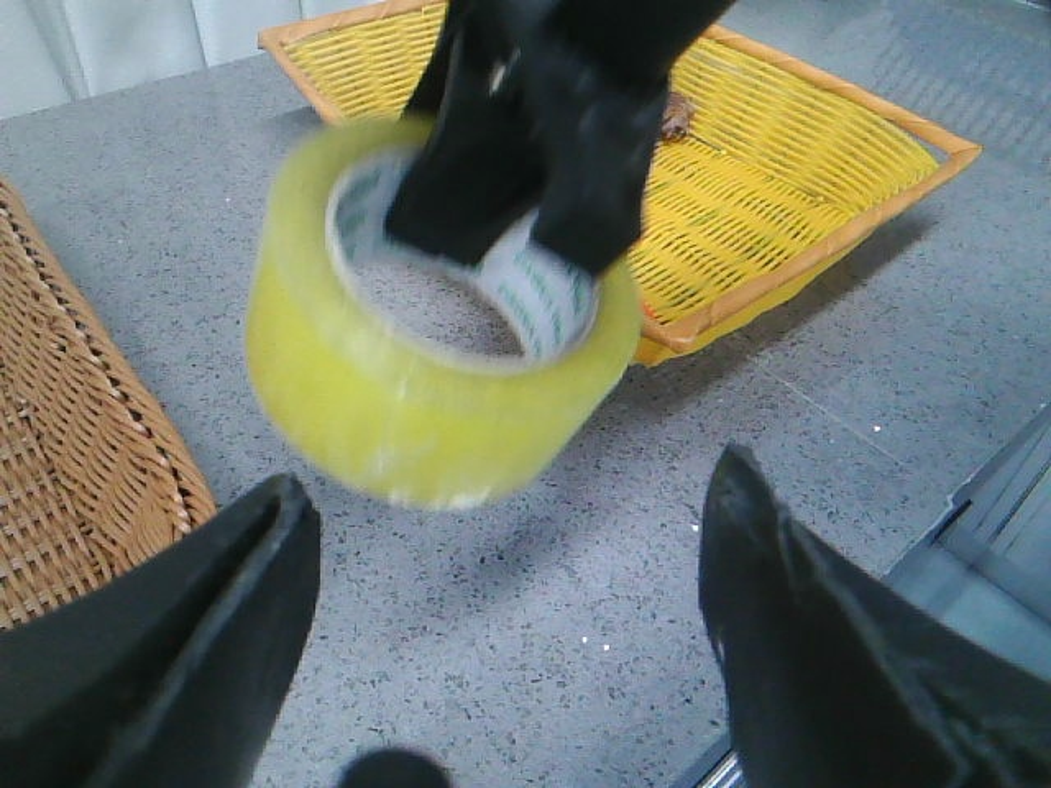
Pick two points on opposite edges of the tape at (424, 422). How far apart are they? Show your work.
True span ~ 9.8 cm
Edge pixels: (267, 219), (570, 436)
Span in the image = sqrt((570 - 267)**2 + (436 - 219)**2) = 373 px
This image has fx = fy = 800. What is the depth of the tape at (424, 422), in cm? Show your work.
Depth = focal length * true span / span in the image = 800 * 9.8 / 373 = 21.0 cm
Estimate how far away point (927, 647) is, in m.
0.074
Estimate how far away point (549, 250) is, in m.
0.186
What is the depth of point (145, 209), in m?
0.526
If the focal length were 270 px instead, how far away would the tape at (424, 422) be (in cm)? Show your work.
Depth = focal length * true span / span in the image = 270 * 9.8 / 373 = 7.1 cm
